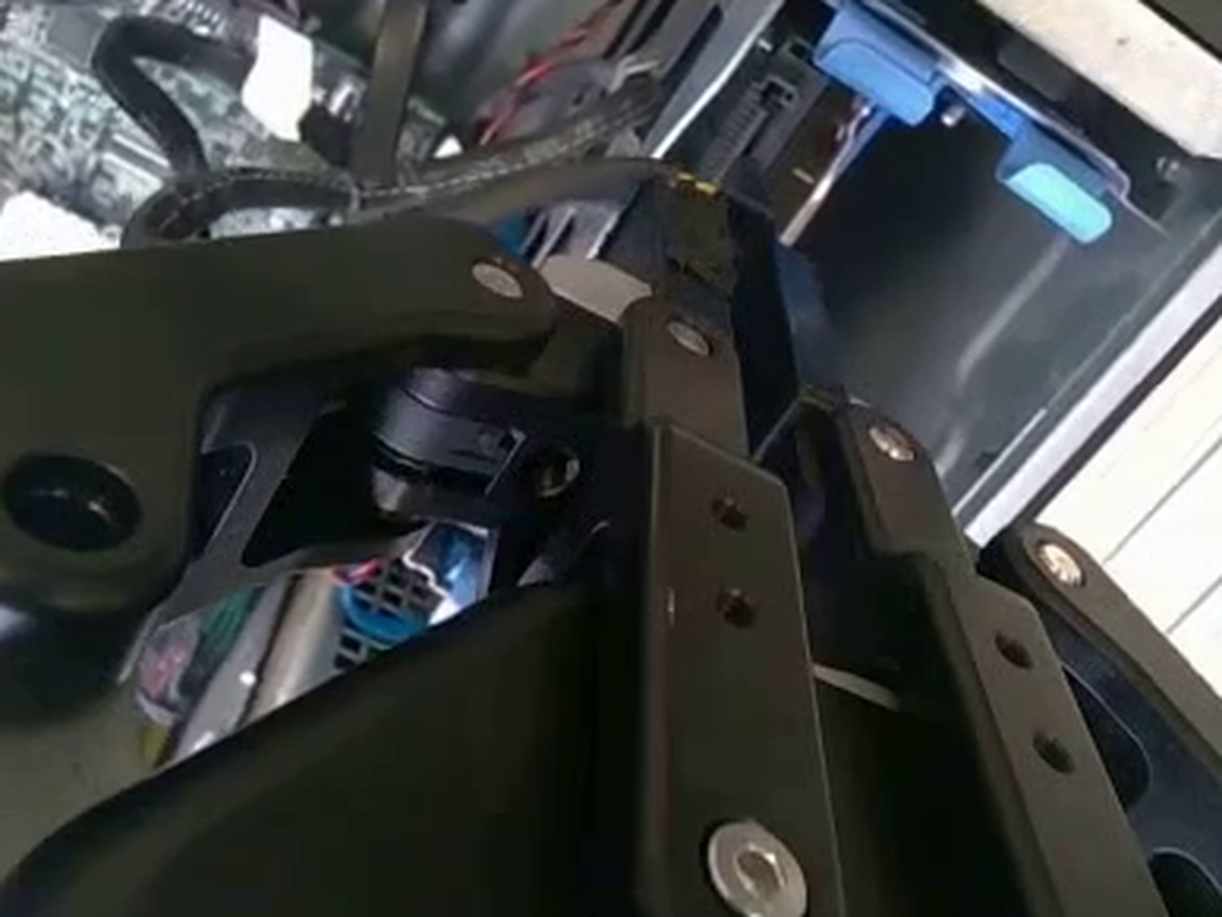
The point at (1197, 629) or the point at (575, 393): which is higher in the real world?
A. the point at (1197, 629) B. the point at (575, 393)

B.

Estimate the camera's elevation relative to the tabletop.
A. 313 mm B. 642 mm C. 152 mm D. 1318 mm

A.

